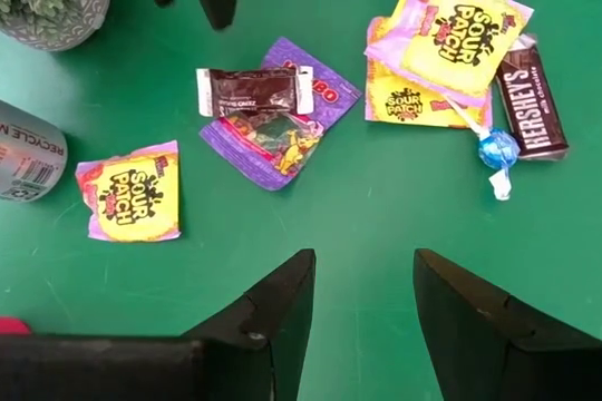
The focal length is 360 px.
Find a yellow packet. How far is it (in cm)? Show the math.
Location: (137, 193)
Opposite edges: (89, 208), (178, 188)
Size in pixels = √((178 − 89)² + (208 − 188)²) = 91 px
Actual size ≈ 6.2 cm
Depth = focal length × actual size / size in pixels = 360 × 6.2 / 91 = 24.5 cm
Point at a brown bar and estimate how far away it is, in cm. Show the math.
Location: (532, 106)
Opposite edges: (506, 112), (552, 98)
Size in pixels = √((552 − 506)² + (112 − 98)²) = 48 px
Actual size ≈ 2.8 cm
Depth = focal length × actual size / size in pixels = 360 × 2.8 / 48 = 21.0 cm
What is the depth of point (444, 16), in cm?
22.8
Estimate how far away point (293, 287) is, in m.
0.08
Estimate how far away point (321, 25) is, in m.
0.26
